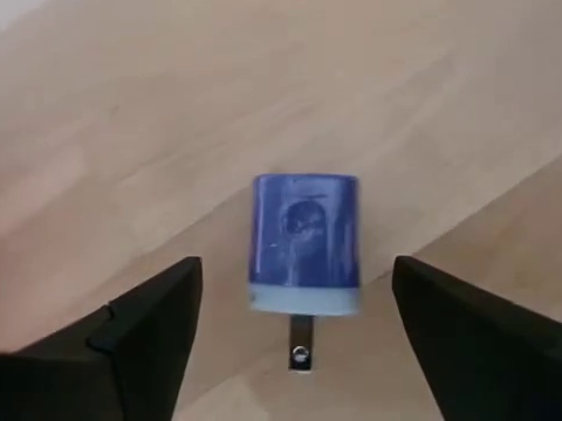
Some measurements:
Q1. Which is farther away in this picture, the surface at (x=461, y=289) or the surface at (x=241, y=171)? Answer in a sentence.
A1. The surface at (x=241, y=171) is farther.

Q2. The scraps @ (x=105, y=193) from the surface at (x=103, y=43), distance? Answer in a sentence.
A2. I don't see the scraps anywhere in the frame.

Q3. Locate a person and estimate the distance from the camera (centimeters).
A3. I can't find the person in this picture.

